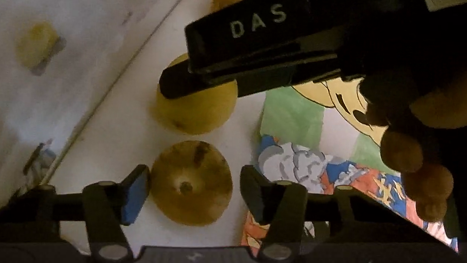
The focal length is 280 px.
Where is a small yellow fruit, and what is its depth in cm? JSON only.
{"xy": [204, 111], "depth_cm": 16.9}
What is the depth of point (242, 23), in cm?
9.8
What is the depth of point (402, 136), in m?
0.09
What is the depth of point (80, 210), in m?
0.09
